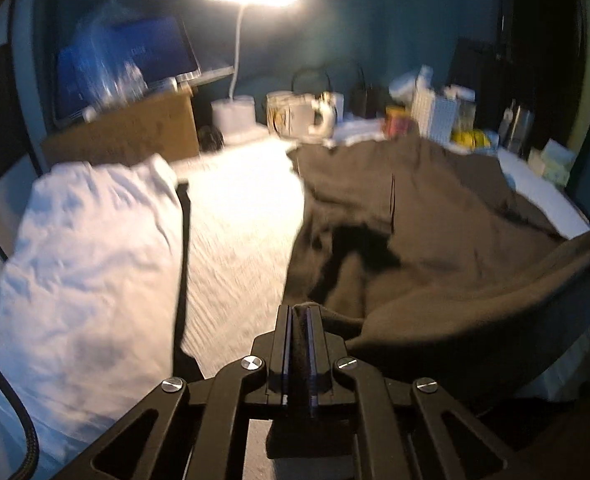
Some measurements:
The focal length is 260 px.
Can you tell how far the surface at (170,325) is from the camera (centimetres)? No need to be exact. 18
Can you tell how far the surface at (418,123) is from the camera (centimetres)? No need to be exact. 49
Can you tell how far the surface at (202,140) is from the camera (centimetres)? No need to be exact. 42
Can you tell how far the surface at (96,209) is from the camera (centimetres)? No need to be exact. 24
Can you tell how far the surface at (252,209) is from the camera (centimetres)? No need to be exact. 30
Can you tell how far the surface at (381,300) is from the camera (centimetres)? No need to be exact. 21
